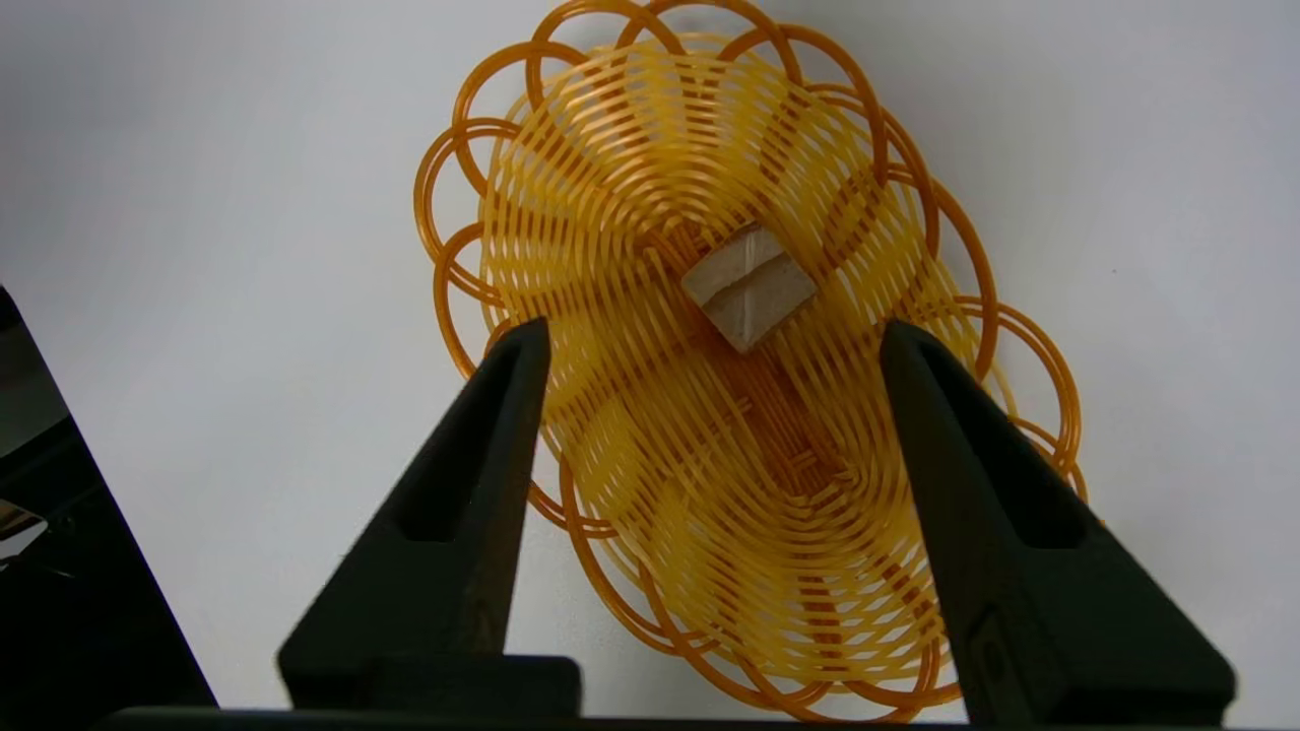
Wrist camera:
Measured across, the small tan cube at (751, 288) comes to 3 centimetres.
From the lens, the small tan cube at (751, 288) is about 18 centimetres away.
